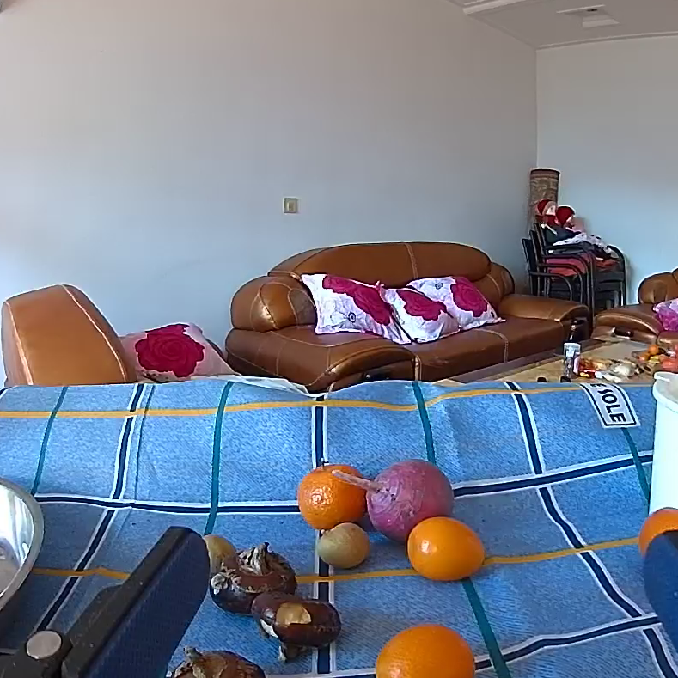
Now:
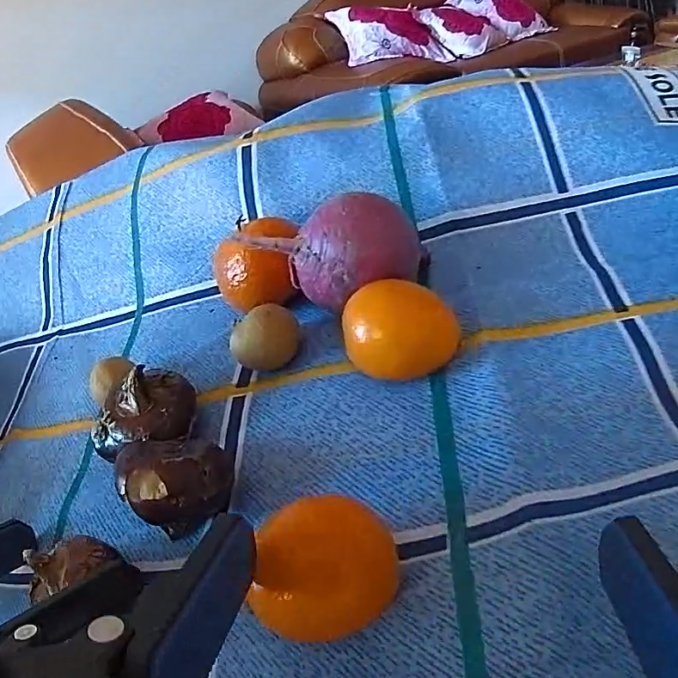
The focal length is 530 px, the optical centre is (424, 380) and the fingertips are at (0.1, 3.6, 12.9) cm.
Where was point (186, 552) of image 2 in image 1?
[302, 670]
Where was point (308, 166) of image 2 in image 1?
[365, 433]
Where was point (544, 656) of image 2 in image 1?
out of view
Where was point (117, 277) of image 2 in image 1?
[195, 477]
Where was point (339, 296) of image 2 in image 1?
[404, 524]
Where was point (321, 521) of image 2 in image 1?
[435, 634]
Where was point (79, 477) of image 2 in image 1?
[194, 611]
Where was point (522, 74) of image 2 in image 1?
[514, 386]
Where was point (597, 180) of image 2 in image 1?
[562, 465]
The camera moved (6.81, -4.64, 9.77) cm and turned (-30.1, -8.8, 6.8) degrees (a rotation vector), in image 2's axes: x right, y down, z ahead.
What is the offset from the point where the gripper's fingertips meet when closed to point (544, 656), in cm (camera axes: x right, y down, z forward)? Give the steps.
Same point in image 1: out of view, so can't triangulate
Depth by eye: about 11.4 cm
Right of the camera: about 2.9 cm
Down from the camera: about 6.7 cm
From the fingertips = (right, down, depth) - fingertips = (2.9, 6.7, 11.4) - (0.1, 3.6, 12.9) = (2.8, 3.1, -1.5) cm
Between the fingers? no
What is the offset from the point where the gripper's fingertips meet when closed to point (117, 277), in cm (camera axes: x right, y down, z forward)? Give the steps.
Same point in image 1: (195, 477)
Lens distortion: too large to triangulate
Depth by eye: about 26.5 cm
Right of the camera: about -17.8 cm
Down from the camera: about -6.0 cm
From the fingertips = (right, down, depth) - fingertips = (-17.8, -6.0, 26.5) - (0.1, 3.6, 12.9) = (-17.9, -9.6, 13.6) cm
Between the fingers? no
